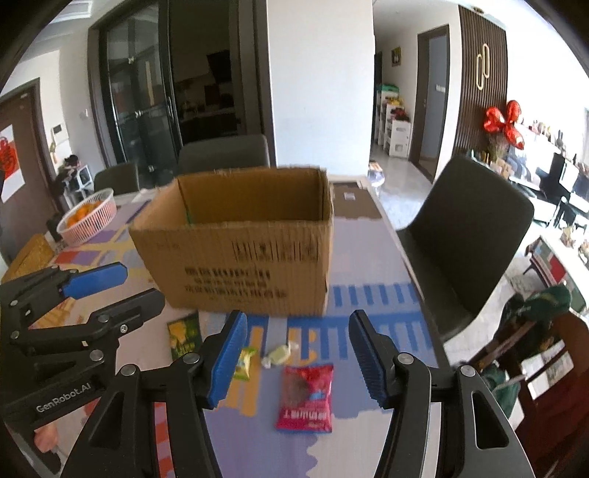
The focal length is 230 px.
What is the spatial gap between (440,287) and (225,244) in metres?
0.65

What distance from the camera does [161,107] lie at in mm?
1183

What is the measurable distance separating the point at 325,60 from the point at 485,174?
103.2 centimetres

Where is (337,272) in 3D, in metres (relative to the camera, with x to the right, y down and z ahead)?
(0.062, 0.030, 0.353)

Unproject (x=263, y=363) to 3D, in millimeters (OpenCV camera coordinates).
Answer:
(-40, 127, 238)

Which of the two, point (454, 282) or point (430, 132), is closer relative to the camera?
point (454, 282)

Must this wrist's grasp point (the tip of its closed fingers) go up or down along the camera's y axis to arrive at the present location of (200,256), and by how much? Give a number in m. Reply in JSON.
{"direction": "up", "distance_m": 0.034}

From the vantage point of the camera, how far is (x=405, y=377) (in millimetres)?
66

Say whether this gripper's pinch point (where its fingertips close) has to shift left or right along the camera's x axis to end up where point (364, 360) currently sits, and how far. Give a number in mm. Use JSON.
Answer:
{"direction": "right", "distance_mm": 28}

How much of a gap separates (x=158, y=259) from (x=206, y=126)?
3471 mm

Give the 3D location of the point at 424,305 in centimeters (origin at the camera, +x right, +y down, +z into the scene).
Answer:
(18.6, 7.6, 29.2)

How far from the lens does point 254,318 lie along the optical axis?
295 mm

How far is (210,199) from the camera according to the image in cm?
33.3

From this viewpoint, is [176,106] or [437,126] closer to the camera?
[176,106]

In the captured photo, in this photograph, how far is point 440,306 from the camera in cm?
54.4

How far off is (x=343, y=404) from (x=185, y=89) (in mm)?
4099

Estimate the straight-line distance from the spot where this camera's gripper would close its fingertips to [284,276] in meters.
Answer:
0.11

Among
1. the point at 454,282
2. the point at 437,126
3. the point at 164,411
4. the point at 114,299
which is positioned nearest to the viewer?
the point at 164,411

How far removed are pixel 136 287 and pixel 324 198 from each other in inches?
14.13

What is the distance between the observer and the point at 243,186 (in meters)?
0.32

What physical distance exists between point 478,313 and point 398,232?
42.6 centimetres

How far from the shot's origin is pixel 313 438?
0.18 meters

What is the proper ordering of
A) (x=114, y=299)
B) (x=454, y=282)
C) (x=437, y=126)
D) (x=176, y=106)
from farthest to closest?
(x=437, y=126) → (x=176, y=106) → (x=454, y=282) → (x=114, y=299)

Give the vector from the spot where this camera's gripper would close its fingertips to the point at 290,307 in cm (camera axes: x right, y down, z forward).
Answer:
(-1.1, 3.1, 14.6)

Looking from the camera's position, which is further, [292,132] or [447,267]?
[292,132]

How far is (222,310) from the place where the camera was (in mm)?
292

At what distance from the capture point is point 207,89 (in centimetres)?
265.7
